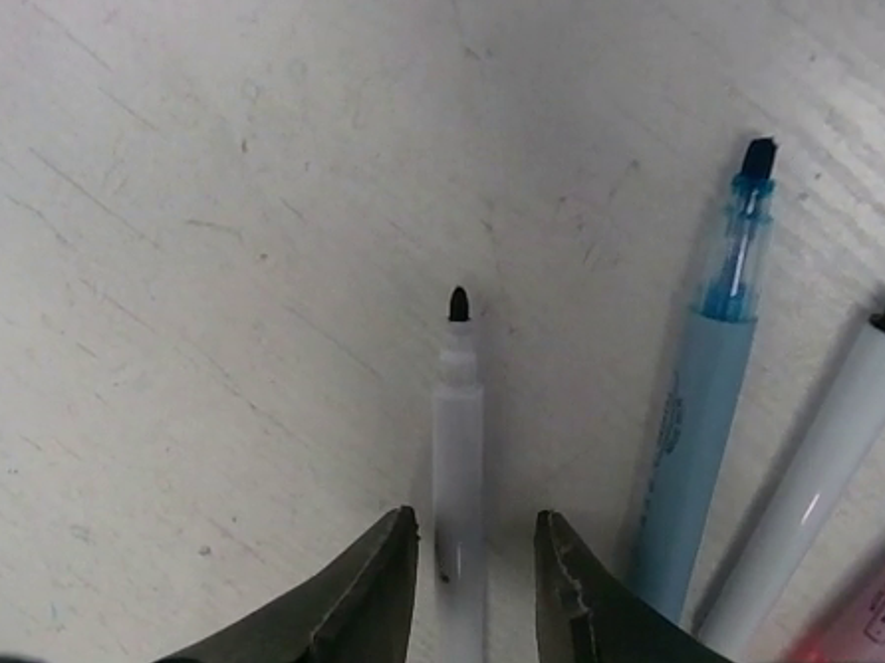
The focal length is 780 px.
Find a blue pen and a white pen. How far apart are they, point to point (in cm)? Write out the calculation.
Blue pen: pixel (697, 417), depth ≈ 12.4 cm
White pen: pixel (459, 392), depth ≈ 13.8 cm
Gap across the image ≈ 3.9 cm
Depth gap = 13.8 − 12.4 = 1.4 cm
Total distance = √(gap across the image² + depth gap²) = √(3.9² + 1.4²) = 4.1 cm
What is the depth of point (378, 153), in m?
0.128
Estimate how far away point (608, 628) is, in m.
0.090
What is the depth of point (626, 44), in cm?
11.3
